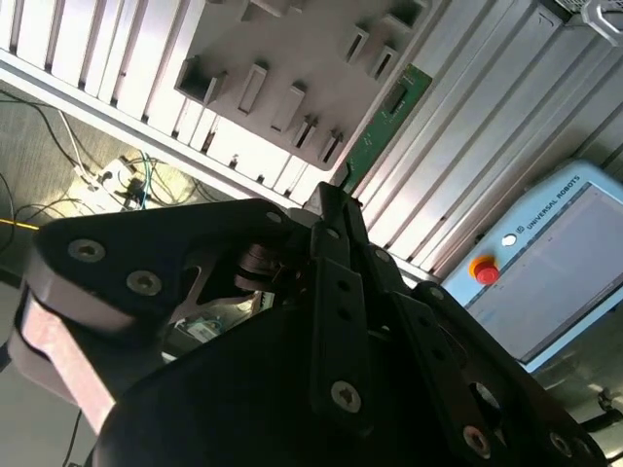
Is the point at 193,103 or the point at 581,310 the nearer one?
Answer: point at 193,103
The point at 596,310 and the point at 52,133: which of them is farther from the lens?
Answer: point at 52,133
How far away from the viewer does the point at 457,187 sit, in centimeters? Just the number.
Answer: 49.4
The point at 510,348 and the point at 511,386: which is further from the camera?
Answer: point at 510,348
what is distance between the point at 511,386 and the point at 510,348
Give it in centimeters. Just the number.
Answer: 57.0
